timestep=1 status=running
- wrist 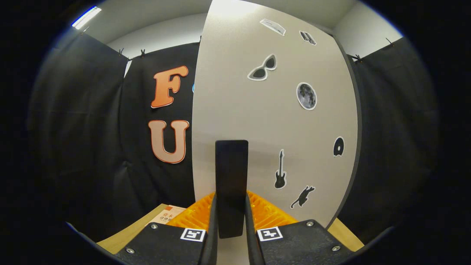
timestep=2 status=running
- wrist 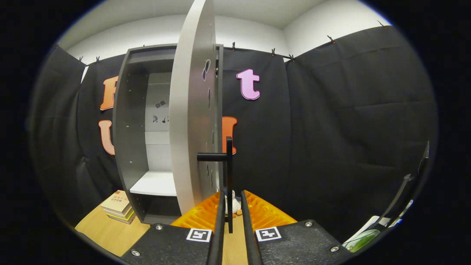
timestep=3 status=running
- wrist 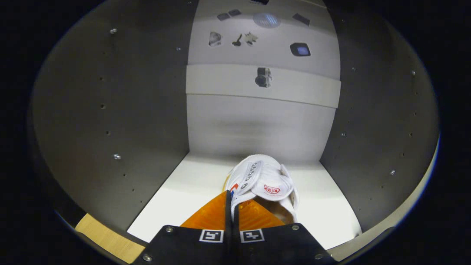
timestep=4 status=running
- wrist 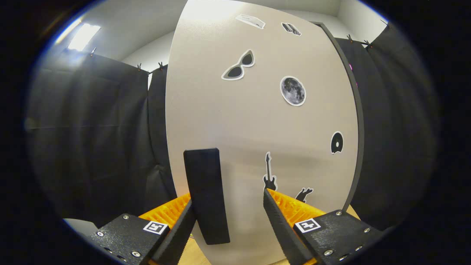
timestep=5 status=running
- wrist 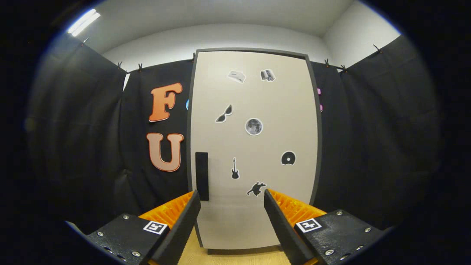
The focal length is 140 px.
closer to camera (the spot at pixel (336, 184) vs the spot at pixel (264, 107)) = spot at pixel (264, 107)
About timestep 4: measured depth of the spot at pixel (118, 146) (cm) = 72.8
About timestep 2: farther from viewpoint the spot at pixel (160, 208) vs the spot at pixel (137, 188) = spot at pixel (160, 208)
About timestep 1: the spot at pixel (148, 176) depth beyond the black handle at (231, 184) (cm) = 61.6
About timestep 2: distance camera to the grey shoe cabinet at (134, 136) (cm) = 47.8
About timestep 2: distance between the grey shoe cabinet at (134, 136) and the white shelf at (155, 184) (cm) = 23.8
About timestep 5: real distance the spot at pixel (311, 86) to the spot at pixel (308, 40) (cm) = 141.7
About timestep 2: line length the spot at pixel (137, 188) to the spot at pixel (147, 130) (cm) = 33.5
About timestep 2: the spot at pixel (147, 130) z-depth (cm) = 60.0
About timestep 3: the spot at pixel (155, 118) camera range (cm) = 19.2
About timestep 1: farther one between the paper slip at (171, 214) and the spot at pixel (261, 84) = paper slip at (171, 214)
